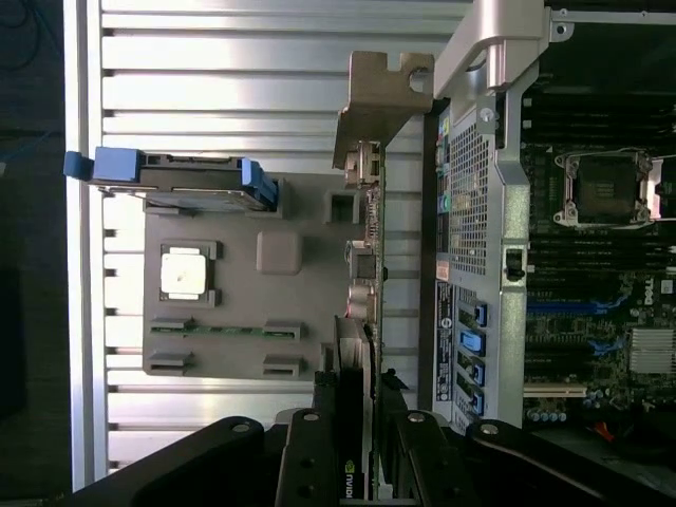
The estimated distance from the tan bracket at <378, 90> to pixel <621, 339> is 42.7 cm.
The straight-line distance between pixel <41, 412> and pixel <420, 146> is 150.9 cm.
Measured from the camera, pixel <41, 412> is 132.7 cm away.
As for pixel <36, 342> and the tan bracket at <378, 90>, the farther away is pixel <36, 342>.
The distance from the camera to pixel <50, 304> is 131.9 cm.
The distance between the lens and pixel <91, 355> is 42.8 cm.
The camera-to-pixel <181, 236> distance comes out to 41.1 cm.
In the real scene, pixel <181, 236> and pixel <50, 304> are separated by 120.0 cm, point to point.
